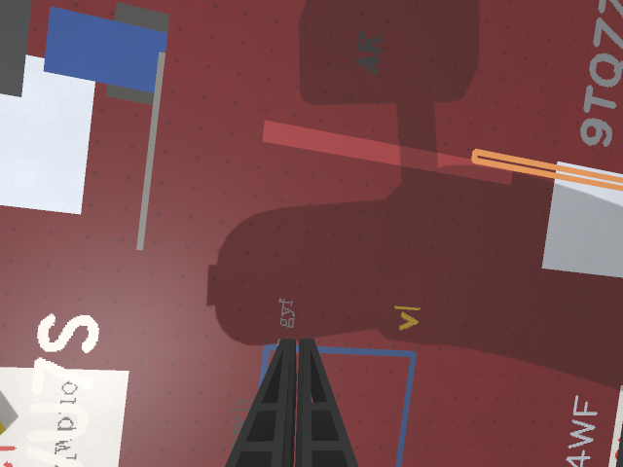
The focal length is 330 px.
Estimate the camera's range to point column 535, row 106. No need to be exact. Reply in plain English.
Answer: The estimated depth of point column 535, row 106 from the camera is 16 centimetres.
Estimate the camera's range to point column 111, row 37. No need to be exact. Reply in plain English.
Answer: The estimated depth of point column 111, row 37 from the camera is 12 centimetres.
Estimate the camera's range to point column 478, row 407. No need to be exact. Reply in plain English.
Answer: The estimated depth of point column 478, row 407 from the camera is 16 centimetres.
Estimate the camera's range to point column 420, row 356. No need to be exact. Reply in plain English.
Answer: The estimated depth of point column 420, row 356 from the camera is 15 centimetres.
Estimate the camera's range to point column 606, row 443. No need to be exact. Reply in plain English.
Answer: The estimated depth of point column 606, row 443 from the camera is 18 centimetres.
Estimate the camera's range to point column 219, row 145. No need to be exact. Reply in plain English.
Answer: The estimated depth of point column 219, row 145 from the camera is 13 centimetres.
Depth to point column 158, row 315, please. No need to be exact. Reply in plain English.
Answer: Point column 158, row 315 has a depth from the camera of 13 centimetres.
